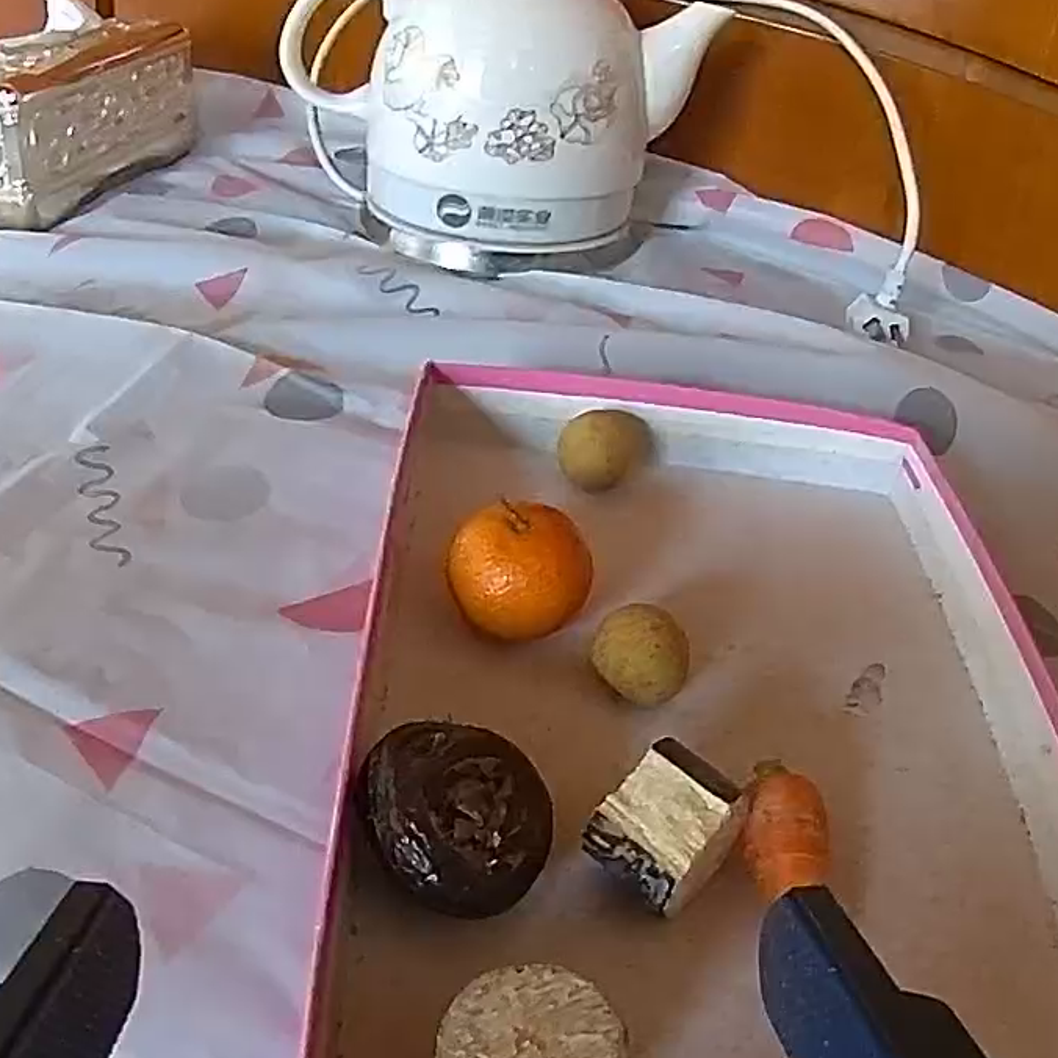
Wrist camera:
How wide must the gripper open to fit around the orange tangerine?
Just about 4.0 centimetres.
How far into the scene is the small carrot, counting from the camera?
The camera is 20.8 centimetres from the small carrot.
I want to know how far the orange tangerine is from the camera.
Roughly 25.1 centimetres.
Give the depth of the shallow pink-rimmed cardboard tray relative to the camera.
About 23.2 centimetres from the camera.
